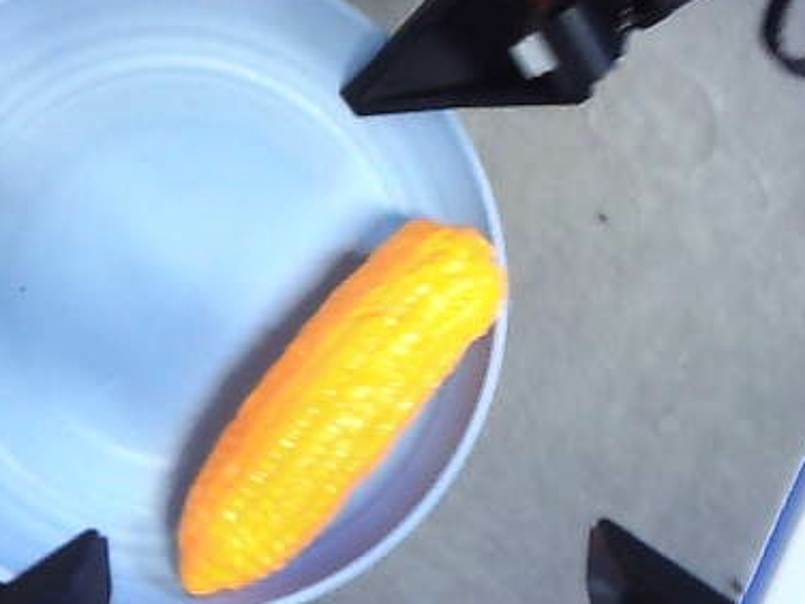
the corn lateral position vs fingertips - 0.004m to the right
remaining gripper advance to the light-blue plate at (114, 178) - 0.255m
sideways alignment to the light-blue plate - 0.090m to the left
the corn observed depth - 0.329m
